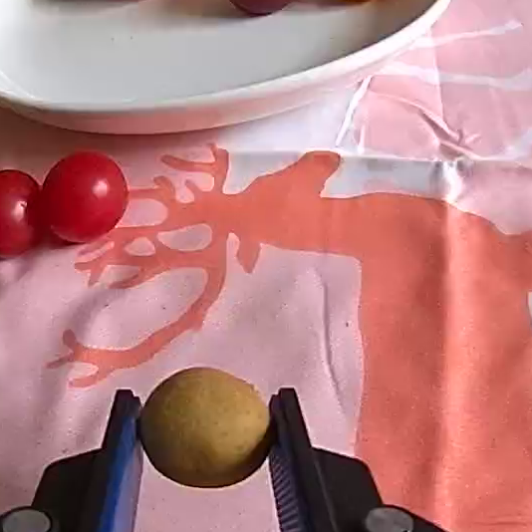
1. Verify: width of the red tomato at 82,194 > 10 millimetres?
Yep
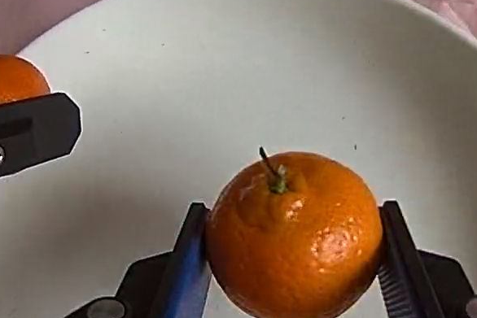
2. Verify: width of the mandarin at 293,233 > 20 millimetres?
Yep
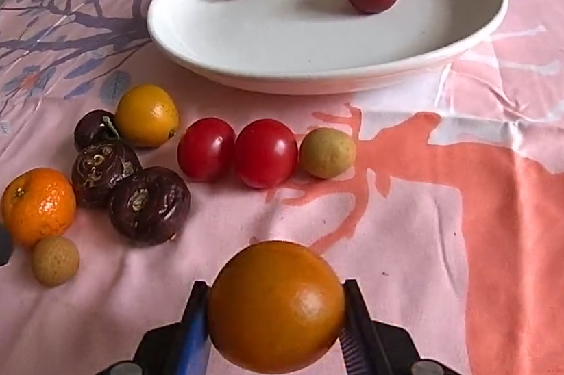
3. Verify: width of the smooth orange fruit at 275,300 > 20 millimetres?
Yep
